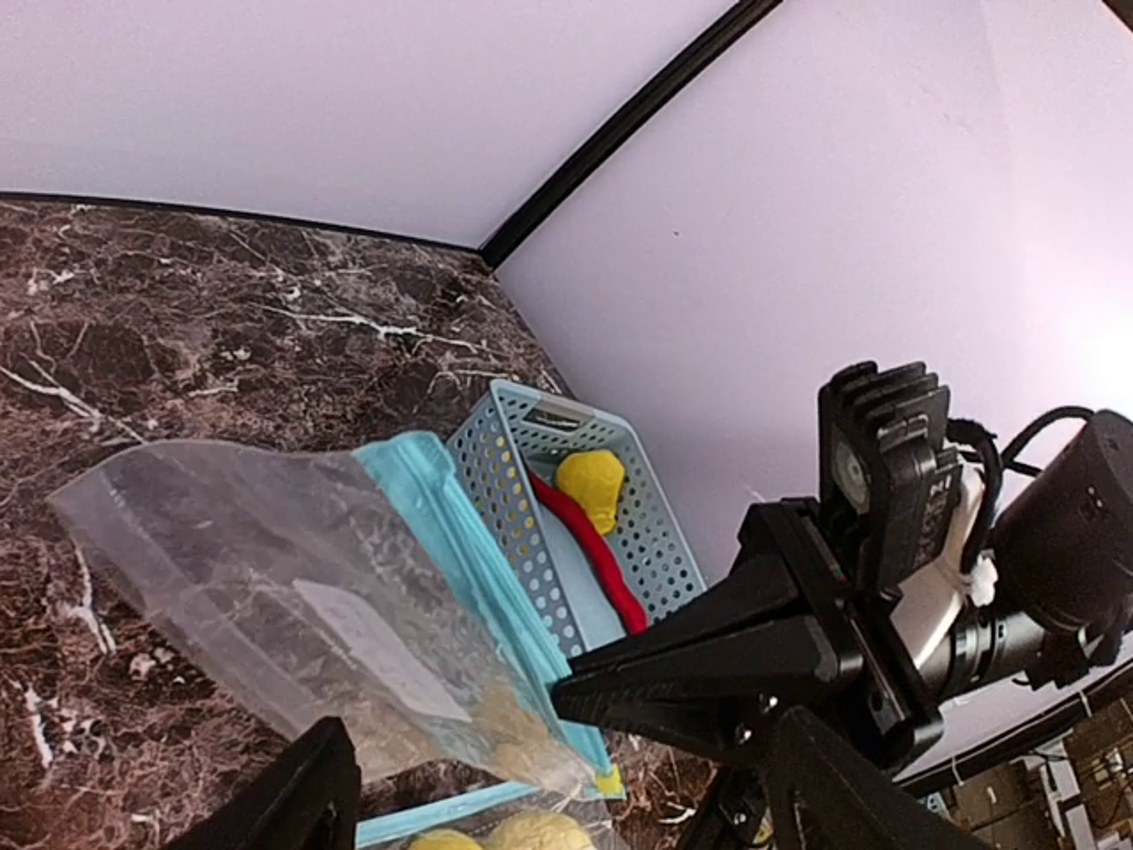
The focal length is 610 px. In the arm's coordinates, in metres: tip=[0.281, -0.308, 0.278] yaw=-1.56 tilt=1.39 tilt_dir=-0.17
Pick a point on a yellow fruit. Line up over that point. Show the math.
Yellow fruit: pixel (549, 824)
Going straight down, the gripper lands at: (193, 845)
Offset right in the picture ≈ 0.187 m
Offset up in the picture ≈ 0.056 m
Picture right, in the arm's axes = (cos(yaw), sin(yaw)) = (cos(-1.56), sin(-1.56)) = (0.011, -1.000)
Picture up, in the arm's axes = (-sin(yaw), cos(yaw)) = (1.000, 0.011)
Move = offset right × picture right + offset up × picture up = 0.187 × (0.011, -1.000) + 0.056 × (1.000, 0.011) = (0.058, -0.186) m
Target = tip + move = (0.281, -0.308) + (0.058, -0.186) = (0.339, -0.494) m
Length of the move = √(0.058² + (-0.186)²) = 0.195 m
Lined up to begin with (within 0.02 m)? 0.195 ≥ 0.02, so no
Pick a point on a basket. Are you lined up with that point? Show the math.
Basket: pixel (544, 562)
Going straight down, the gripper lands at: (193, 845)
Offset right in the picture ≈ 0.162 m
Offset up in the picture ≈ 0.239 m
Picture right, in the arm's axes = (cos(yaw), sin(yaw)) = (cos(-1.56), sin(-1.56)) = (0.011, -1.000)
Picture up, in the arm's axes = (-sin(yaw), cos(yaw)) = (1.000, 0.011)
Move = offset right × picture right + offset up × picture up = 0.162 × (0.011, -1.000) + 0.239 × (1.000, 0.011) = (0.241, -0.159) m
Target = tip + move = (0.281, -0.308) + (0.241, -0.159) = (0.522, -0.467) m
Length of the move = √(0.241² + (-0.159)²) = 0.289 m
Lined up (within 0.02 m)? 0.289 ≥ 0.02, so no
